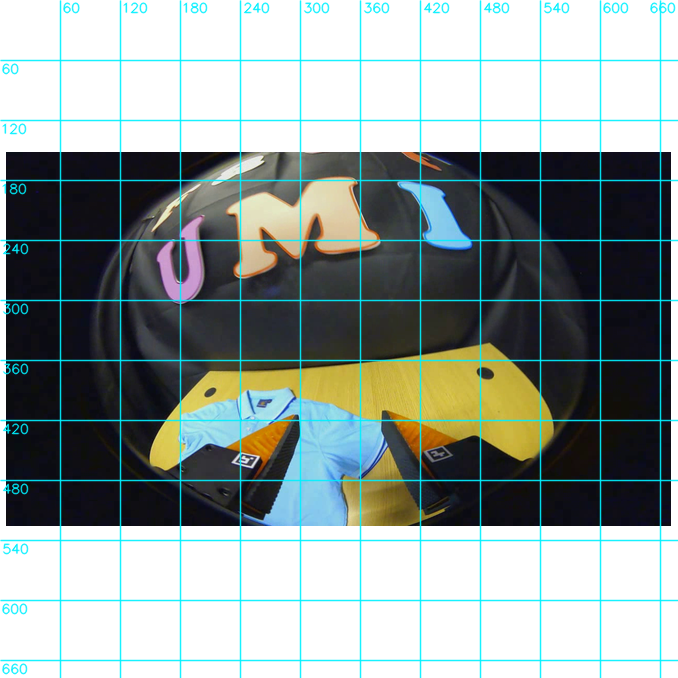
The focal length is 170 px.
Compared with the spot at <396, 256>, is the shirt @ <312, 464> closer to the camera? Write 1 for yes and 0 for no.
1

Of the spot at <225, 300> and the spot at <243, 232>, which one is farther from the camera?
the spot at <225, 300>

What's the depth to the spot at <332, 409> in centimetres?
about 32.8 centimeters

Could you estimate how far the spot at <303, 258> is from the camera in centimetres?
about 33.6 centimeters

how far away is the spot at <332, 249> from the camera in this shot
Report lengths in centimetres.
about 32.8 centimeters

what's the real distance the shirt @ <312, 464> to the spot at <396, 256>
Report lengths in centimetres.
about 51.7 centimeters

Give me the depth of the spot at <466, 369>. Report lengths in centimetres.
about 32.4 centimeters

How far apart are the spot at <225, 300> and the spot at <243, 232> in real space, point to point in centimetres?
about 21.8 centimeters

